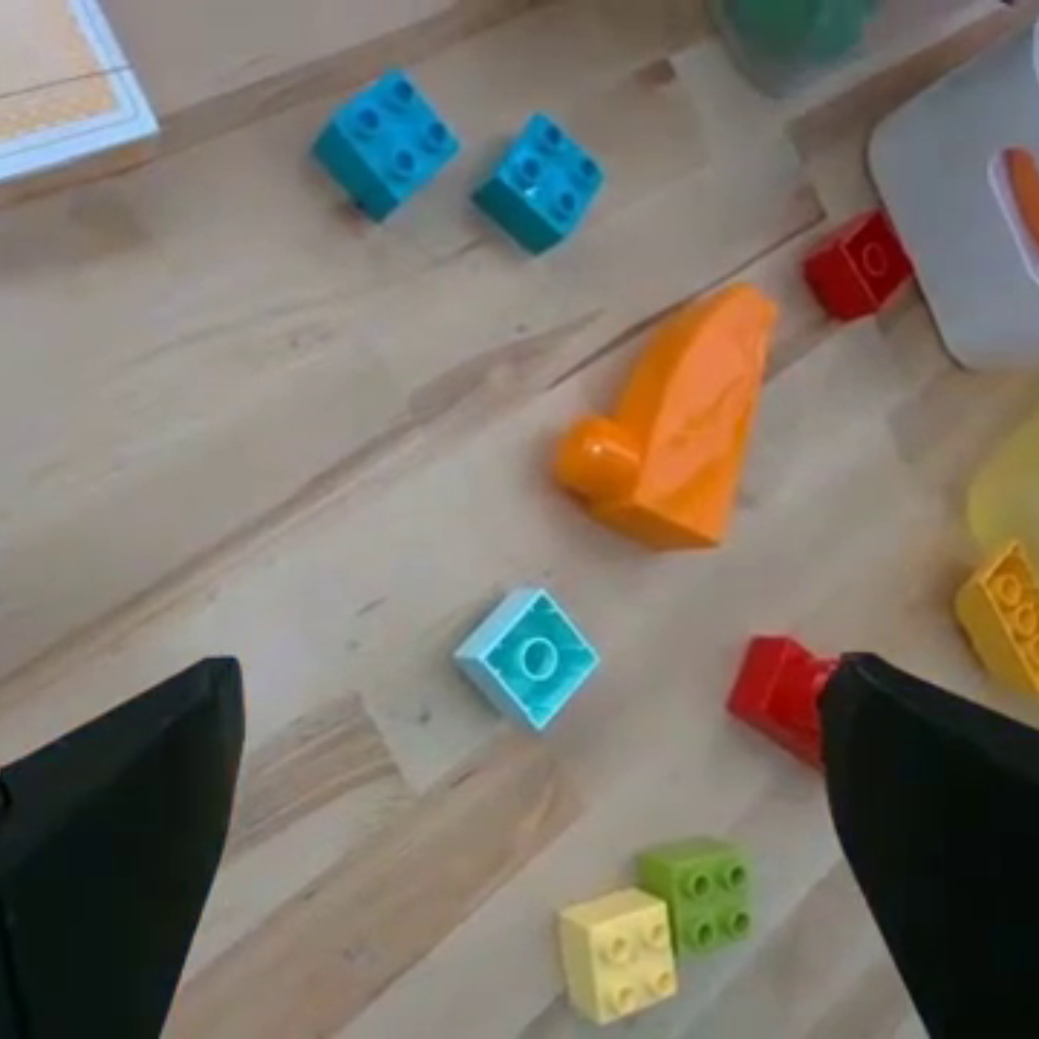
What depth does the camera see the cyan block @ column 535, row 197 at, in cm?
Depth: 31.0 cm.
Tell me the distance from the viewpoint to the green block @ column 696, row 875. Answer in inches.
The green block @ column 696, row 875 sits about 12.3 in away.
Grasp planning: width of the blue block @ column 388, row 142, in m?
roughly 0.036 m
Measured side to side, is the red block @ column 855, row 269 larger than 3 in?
Nope.
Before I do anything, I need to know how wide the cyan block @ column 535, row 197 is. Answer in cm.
Looks like 3.1 cm.
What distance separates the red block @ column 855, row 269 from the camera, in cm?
Its depth is about 37.0 cm.
